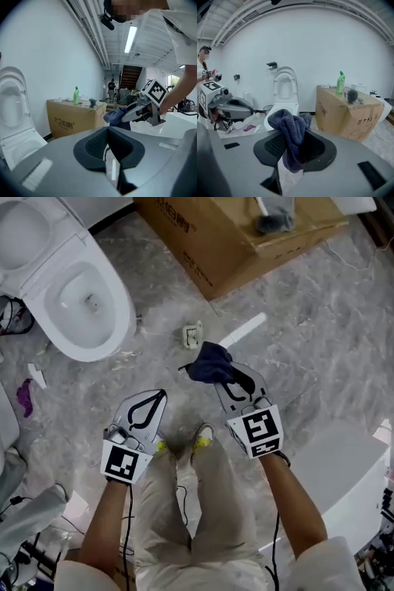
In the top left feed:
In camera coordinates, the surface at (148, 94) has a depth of 15 cm.
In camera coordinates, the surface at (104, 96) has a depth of 435 cm.
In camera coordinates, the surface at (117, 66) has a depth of 317 cm.
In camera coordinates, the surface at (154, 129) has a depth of 101 cm.
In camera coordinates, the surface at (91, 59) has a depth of 192 cm.
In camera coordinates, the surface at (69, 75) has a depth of 115 cm.
